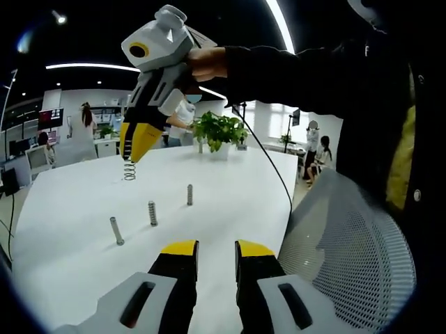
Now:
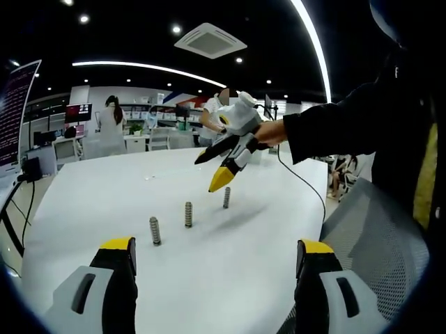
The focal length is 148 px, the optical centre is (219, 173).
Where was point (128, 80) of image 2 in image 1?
[99, 82]
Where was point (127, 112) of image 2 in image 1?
[97, 115]
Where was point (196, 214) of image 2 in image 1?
[160, 212]
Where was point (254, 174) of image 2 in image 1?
[220, 170]
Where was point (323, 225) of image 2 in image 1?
[291, 216]
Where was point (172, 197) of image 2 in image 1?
[139, 198]
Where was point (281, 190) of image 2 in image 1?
[247, 184]
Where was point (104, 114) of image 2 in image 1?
[75, 118]
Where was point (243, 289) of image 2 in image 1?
[208, 282]
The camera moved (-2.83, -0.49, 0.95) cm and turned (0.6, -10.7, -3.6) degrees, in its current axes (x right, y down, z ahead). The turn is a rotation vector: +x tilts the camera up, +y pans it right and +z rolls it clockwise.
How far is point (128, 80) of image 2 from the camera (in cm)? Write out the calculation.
Match in image 1: (99, 82)
Lens distortion: too large to triangulate
Depth by eye ≈ 379.3 cm
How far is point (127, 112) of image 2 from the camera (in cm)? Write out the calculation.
Match in image 1: (97, 115)
Lens distortion: too large to triangulate
Depth by eye ≈ 415.3 cm
